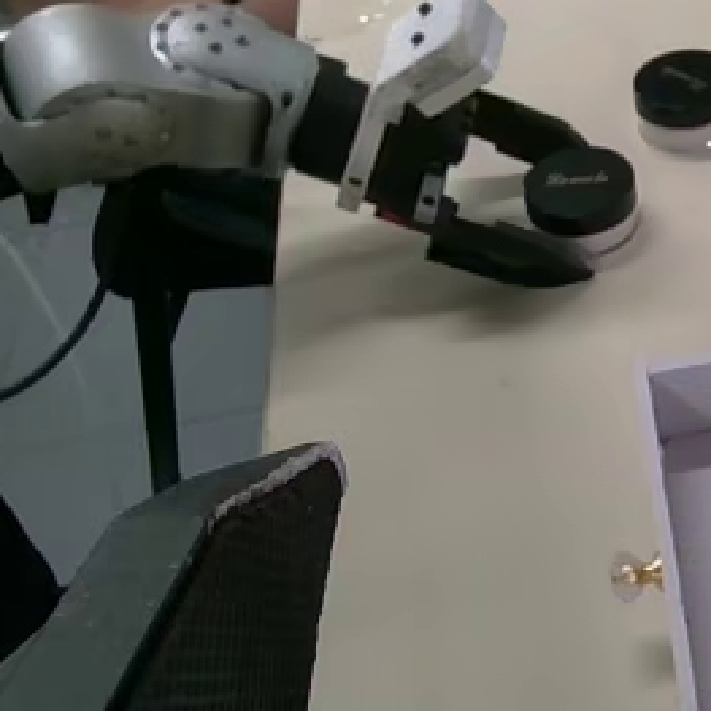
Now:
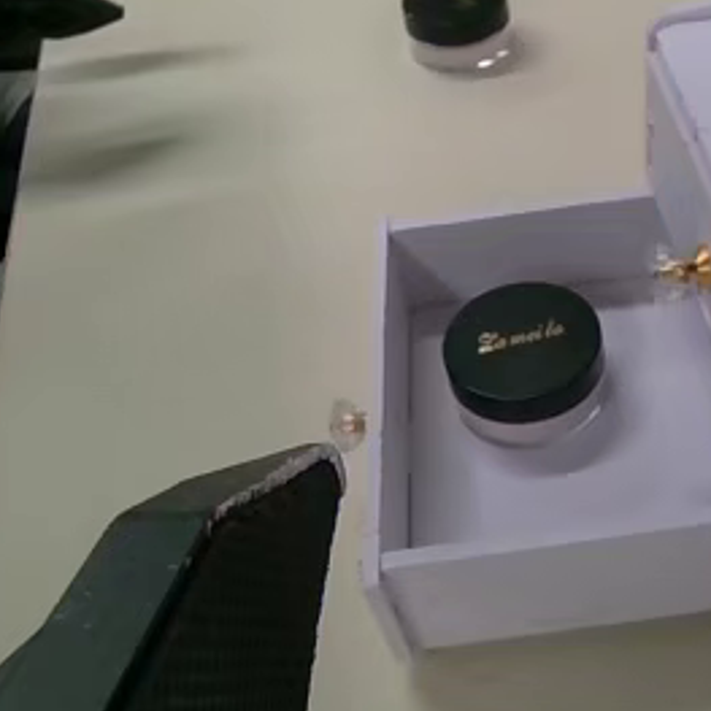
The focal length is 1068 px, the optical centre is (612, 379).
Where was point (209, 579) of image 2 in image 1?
on the gripper
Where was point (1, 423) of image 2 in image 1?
hidden
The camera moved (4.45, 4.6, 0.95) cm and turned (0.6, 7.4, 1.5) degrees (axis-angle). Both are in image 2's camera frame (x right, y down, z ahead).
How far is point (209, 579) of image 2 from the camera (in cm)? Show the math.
Same point in image 1: it moves with the camera, so can't triangulate
Estimated depth ≈ 7.1 cm
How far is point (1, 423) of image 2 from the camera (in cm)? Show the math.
Same point in image 1: hidden, so can't triangulate
Estimated depth ≈ 41.7 cm
